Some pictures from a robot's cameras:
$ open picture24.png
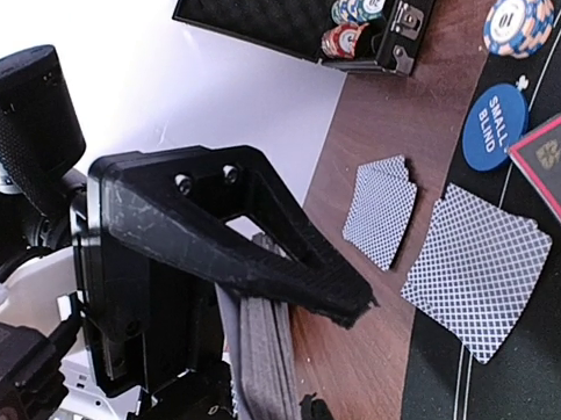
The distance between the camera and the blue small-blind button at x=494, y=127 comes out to 18 cm.
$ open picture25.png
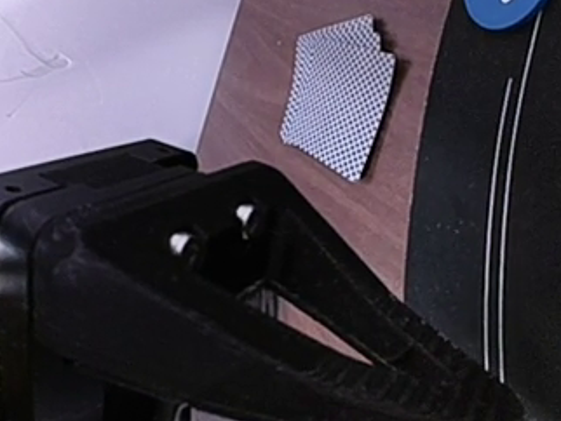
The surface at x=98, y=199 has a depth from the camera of 10 cm.
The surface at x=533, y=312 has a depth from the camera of 17 cm.
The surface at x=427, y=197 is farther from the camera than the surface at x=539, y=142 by 5 cm.
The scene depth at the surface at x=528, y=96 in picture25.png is 19 cm.
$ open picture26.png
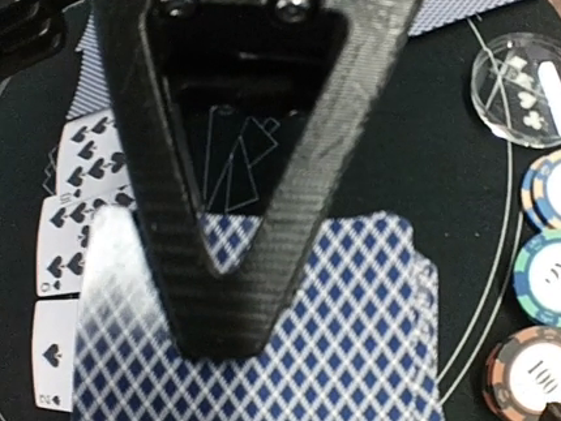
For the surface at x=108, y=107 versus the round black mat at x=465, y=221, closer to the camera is the round black mat at x=465, y=221.
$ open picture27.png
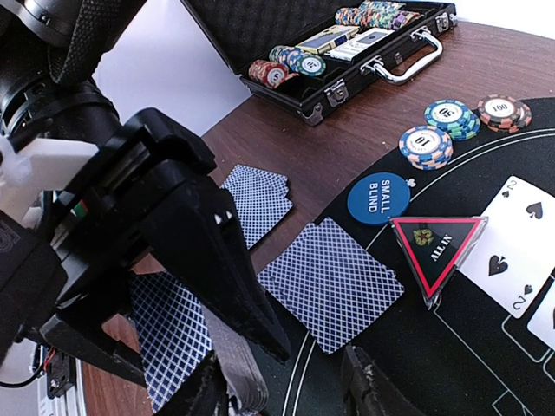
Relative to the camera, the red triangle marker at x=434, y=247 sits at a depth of 16 cm.
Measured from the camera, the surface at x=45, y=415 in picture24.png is 11 cm away.
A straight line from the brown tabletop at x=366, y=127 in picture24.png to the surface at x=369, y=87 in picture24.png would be 5 cm long.
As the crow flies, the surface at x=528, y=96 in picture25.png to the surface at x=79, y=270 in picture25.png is 16 cm.
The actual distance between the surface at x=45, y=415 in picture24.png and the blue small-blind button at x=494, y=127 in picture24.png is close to 23 cm.
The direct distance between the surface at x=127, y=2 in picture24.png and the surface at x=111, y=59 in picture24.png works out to 9 cm.
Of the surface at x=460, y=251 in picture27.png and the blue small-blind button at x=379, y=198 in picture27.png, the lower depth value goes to the surface at x=460, y=251 in picture27.png.
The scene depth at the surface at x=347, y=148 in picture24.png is 41 cm.
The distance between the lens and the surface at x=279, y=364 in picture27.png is 17 cm.
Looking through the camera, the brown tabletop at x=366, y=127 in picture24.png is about 37 cm away.
